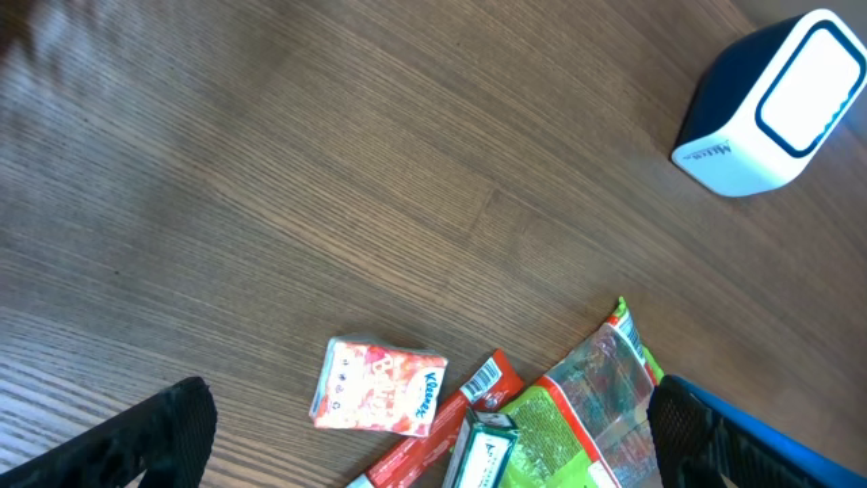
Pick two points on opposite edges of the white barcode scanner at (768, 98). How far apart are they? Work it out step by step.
Actual size ≈ 10.4 cm
Edge pixels: (716, 60), (824, 140)
Apparent size = sqrt((824 - 716)^2 + (140 - 60)^2) = 134 px
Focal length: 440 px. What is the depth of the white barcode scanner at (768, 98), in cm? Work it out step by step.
Distance from the camera = focal length * actual size / apparent size = 440 * 10.4 / 134 = 34.1 cm
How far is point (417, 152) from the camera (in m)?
0.302
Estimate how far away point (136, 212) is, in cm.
24.3
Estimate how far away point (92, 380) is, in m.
0.237
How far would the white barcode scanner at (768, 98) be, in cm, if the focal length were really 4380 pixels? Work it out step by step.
Distance from the camera = focal length * actual size / apparent size = 4380 * 10.4 / 134 = 339.9 cm
